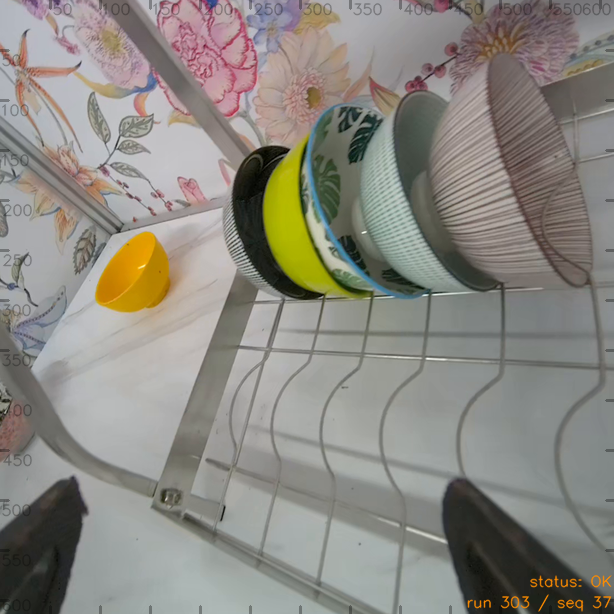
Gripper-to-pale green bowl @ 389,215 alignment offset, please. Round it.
Right by 3 inches, up by 1 inch.
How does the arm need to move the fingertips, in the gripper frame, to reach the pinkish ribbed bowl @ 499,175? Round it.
Right by 4 inches, up by 2 inches, forward by 4 inches.
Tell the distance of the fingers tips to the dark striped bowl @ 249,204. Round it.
Approx. 8 inches.
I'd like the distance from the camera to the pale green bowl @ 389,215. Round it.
Approx. 7 inches.
